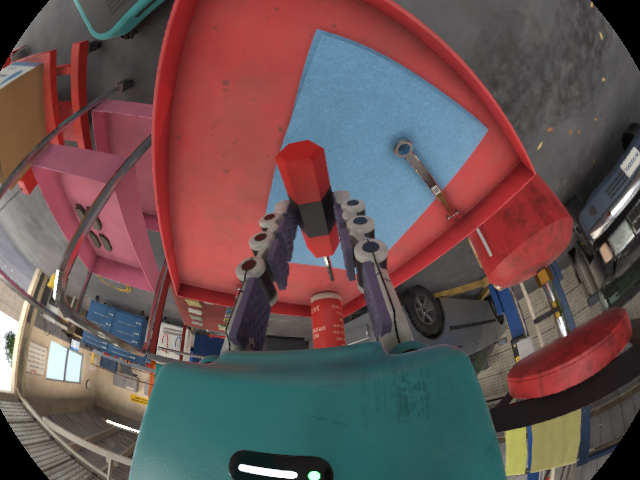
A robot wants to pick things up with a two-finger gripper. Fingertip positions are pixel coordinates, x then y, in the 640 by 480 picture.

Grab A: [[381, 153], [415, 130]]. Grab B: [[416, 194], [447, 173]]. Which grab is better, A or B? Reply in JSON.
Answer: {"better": "B", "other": "off_balance"}

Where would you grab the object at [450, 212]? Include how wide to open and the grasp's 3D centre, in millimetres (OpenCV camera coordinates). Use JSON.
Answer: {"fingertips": [[422, 194], [444, 178]], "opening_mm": 34, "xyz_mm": [137, -65, 234]}

